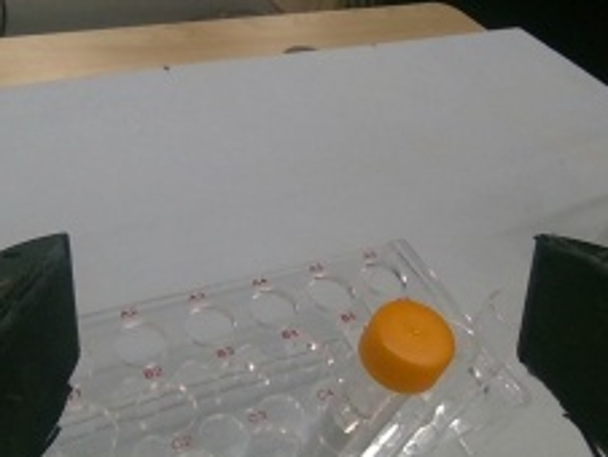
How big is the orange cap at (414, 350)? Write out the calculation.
True span: about 2.0 cm
Endpoints: (366, 327), (446, 366)
Apparent span = sqrt((446 - 366)^2 + (366 - 327)^2) = 89 px
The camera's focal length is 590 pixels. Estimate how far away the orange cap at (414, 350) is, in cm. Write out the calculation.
Depth = focal length * true span / apparent span = 590 * 2.0 / 89 = 13.3 cm
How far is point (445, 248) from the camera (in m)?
0.345
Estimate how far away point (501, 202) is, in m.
0.386
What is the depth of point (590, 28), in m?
1.026
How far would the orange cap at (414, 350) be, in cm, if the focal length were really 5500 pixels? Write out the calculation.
Depth = focal length * true span / apparent span = 5500 * 2.0 / 89 = 123.6 cm
